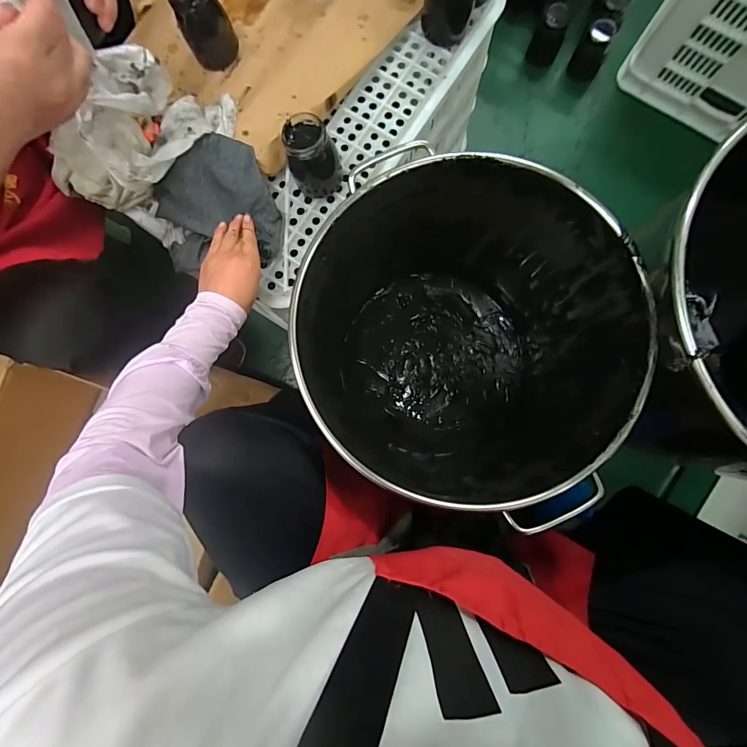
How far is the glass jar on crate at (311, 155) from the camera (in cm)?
49.6
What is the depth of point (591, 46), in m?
0.795
